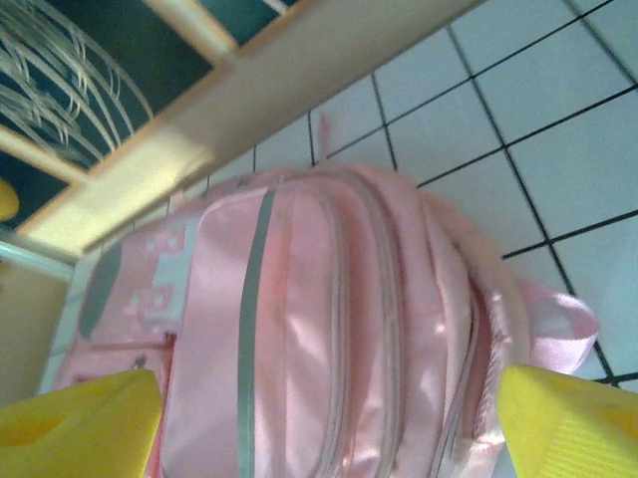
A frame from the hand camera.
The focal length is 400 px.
Question: Give the depth of the surface at (601, 265) relative to the camera. (in centimetres)
Answer: 26.5 centimetres

Question: how far apart the surface at (634, 124) and the surface at (17, 274)
(in centimetres)
Answer: 97.2 centimetres

Question: Can you measure the surface at (63, 81) to the surface at (324, 155)? (in centimetres)
Answer: 35.7 centimetres

Question: What distance is the surface at (63, 81) from the camera at? (in centimetres)
Answer: 50.9 centimetres

Question: For this image, is the surface at (324, 155) less than 20 centimetres away from the camera? Return a boolean.
Answer: false

